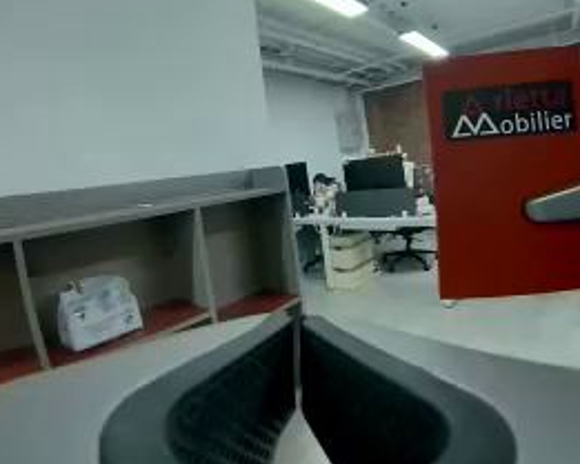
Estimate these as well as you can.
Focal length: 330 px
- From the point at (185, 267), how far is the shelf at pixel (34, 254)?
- Approx. 29 centimetres.
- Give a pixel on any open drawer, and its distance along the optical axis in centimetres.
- Not in the image.
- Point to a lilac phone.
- Lilac phone not visible.
